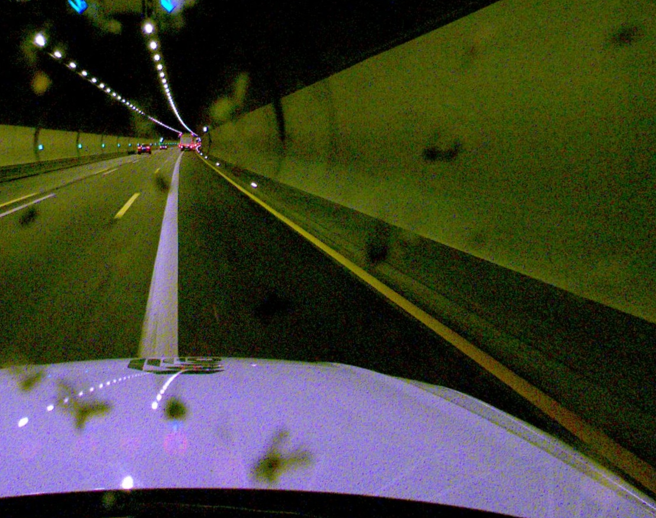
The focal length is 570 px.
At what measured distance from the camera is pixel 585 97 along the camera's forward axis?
241 inches

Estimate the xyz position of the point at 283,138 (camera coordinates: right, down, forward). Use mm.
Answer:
(-1592, -4249, 20994)

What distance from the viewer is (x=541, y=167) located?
6.82 m

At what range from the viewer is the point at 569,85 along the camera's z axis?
6.26 metres

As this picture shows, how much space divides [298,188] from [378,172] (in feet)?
19.4

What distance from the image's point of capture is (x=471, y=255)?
765 centimetres

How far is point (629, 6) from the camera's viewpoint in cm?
535

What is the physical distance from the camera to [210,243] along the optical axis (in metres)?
8.76

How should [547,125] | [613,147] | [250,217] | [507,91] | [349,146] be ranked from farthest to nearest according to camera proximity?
[349,146]
[250,217]
[507,91]
[547,125]
[613,147]

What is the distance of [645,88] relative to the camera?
5447 millimetres

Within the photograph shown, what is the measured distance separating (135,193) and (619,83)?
1390 cm

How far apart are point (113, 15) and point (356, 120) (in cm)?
802

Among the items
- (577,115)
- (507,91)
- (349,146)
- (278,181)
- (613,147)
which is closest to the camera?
(613,147)

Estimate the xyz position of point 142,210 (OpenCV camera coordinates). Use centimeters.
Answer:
(-421, -99, 1275)

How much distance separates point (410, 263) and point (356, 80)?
6.16 m

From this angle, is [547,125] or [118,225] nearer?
[547,125]

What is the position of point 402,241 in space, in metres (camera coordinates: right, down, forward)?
(0.94, -0.27, 8.61)

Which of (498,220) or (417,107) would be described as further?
(417,107)

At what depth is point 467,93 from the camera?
26.7ft

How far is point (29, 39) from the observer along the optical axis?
27106 mm

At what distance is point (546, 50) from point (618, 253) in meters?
2.17

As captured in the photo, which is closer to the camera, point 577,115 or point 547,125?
point 577,115

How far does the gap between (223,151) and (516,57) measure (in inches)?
1718
